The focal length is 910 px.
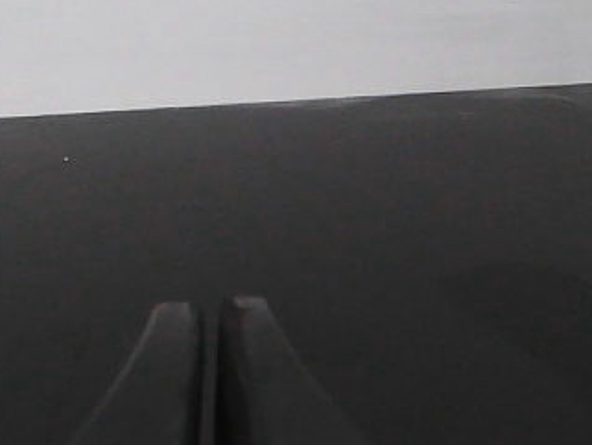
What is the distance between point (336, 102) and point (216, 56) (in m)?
0.124

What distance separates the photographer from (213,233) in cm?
61.9

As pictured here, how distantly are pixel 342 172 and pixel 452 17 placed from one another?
259 mm

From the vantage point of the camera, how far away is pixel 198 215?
646 millimetres

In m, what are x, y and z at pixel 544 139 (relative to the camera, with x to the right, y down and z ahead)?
(0.206, -0.070, 0.783)

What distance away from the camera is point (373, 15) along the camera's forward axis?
87.5cm

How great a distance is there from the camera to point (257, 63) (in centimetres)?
87.9

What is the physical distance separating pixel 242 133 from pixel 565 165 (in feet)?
0.866

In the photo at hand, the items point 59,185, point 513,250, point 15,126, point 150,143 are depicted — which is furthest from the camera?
point 15,126

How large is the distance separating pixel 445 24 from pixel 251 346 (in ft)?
2.703

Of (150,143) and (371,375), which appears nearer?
(371,375)

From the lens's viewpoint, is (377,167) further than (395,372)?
Yes

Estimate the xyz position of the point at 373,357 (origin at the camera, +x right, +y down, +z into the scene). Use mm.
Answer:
(39, 70, 489)

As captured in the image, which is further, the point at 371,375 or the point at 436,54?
the point at 436,54

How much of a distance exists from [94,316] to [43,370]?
5.6 centimetres

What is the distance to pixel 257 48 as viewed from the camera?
87.3 centimetres

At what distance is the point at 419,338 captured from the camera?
50.7 centimetres

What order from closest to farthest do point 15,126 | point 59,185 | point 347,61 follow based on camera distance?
point 59,185 → point 15,126 → point 347,61

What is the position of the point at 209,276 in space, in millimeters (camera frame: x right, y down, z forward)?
(-54, 33, 566)

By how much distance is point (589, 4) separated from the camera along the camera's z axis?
904 millimetres

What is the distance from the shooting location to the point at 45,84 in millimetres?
860

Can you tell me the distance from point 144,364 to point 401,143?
0.687 meters

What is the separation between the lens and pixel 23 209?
0.658m
